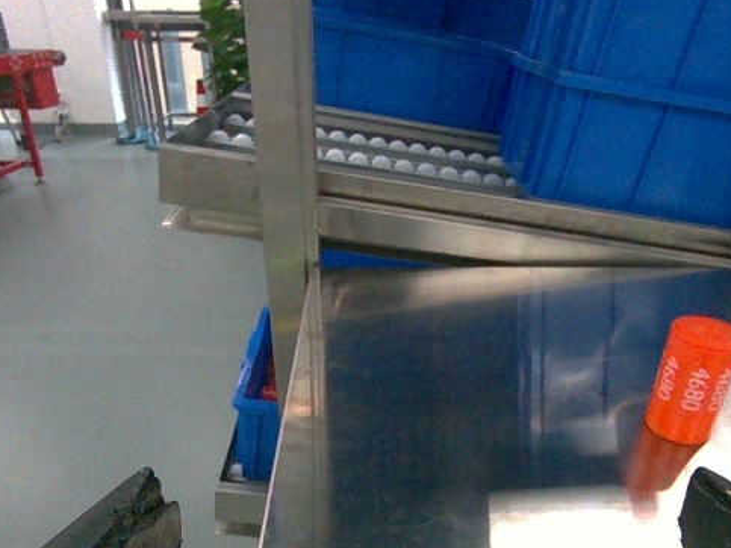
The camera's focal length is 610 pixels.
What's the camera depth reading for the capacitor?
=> Looks like 41.8 centimeters.
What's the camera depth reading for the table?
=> Looks like 47.4 centimeters.
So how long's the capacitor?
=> It measures roughly 9.5 centimeters.
